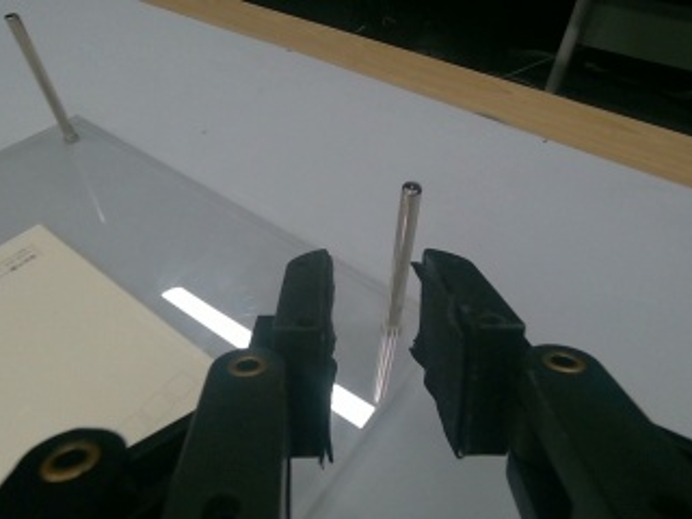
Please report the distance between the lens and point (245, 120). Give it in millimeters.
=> 288 millimeters or so.
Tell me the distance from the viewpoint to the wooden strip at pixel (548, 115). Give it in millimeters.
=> The camera is 343 millimeters from the wooden strip at pixel (548, 115).
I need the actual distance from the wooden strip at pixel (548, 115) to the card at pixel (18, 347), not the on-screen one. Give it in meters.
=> About 0.347 meters.
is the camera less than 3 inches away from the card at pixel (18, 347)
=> No.
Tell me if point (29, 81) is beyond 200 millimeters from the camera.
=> Yes.
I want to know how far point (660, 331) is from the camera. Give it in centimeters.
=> 19.2 centimeters.
